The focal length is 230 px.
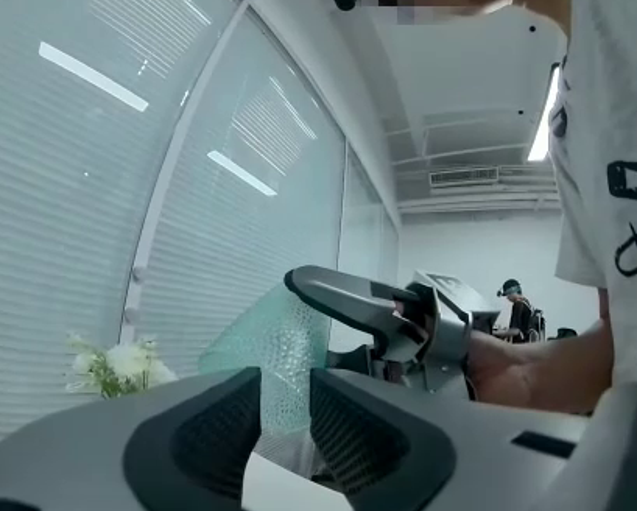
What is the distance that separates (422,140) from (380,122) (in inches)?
24.41

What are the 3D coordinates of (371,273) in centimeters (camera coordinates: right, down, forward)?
(48.7, 16.3, 214.6)

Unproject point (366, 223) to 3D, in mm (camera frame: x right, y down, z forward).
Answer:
(422, -278, 2037)

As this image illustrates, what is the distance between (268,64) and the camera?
35.11 inches

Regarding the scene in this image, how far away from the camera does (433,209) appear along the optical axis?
11.354ft

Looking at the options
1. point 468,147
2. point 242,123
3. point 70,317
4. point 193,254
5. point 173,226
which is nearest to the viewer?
point 70,317

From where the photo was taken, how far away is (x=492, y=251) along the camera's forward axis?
3.184 m

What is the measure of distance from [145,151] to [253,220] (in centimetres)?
42.3

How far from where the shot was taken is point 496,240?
3.212 meters

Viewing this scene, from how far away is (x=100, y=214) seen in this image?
37.6 centimetres

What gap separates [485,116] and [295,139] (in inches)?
107.94

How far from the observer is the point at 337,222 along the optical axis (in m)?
1.471

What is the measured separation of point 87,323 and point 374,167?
8.141ft

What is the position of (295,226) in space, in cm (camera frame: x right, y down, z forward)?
(-10.5, -13.2, 105.6)

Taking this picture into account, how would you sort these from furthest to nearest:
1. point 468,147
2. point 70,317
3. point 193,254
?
1. point 468,147
2. point 193,254
3. point 70,317

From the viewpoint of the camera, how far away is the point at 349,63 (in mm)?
1858

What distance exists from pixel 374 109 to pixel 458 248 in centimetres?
232.5

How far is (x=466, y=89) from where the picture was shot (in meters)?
2.095

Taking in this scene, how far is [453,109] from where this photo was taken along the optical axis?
93.98 inches

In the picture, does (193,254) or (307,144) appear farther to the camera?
(307,144)

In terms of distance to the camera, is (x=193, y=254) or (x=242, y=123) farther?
(x=242, y=123)

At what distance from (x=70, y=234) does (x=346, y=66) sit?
2320 mm

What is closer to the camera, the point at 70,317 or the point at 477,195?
the point at 70,317
